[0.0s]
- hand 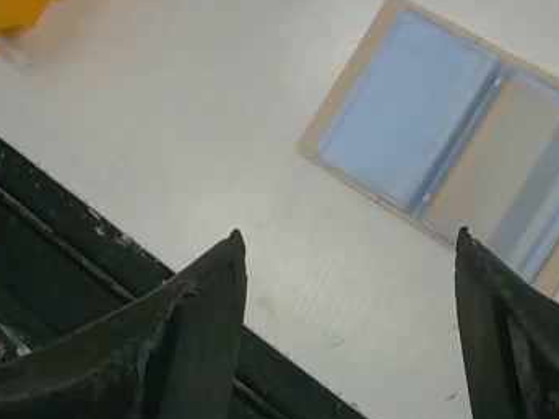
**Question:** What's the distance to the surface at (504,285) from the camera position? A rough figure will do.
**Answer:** 108 millimeters

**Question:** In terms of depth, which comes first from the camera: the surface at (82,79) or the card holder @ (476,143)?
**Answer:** The card holder @ (476,143)

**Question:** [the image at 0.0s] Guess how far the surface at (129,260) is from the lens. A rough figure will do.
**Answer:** 413 millimeters

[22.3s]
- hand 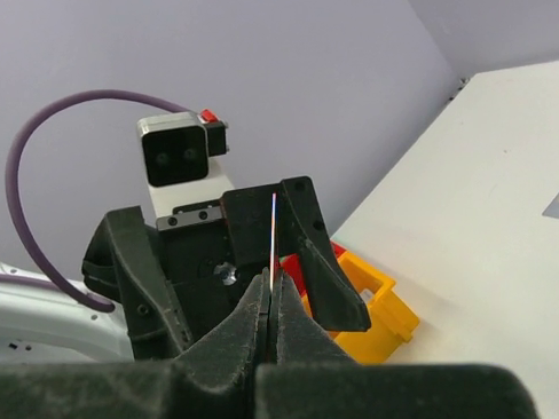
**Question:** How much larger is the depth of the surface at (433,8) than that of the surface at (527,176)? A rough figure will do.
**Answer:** 255 millimeters

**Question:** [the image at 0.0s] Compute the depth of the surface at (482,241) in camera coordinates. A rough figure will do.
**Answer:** 318 millimeters

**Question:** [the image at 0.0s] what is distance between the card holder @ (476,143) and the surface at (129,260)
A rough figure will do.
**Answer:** 224 millimeters

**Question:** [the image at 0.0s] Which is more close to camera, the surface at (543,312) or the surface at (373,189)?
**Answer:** The surface at (543,312)

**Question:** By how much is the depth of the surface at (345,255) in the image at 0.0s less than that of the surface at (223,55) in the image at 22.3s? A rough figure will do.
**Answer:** 417 millimeters

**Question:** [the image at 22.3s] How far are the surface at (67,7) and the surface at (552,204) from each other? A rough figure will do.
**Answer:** 714 millimeters

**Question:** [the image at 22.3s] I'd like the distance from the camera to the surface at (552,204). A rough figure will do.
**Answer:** 515 millimeters

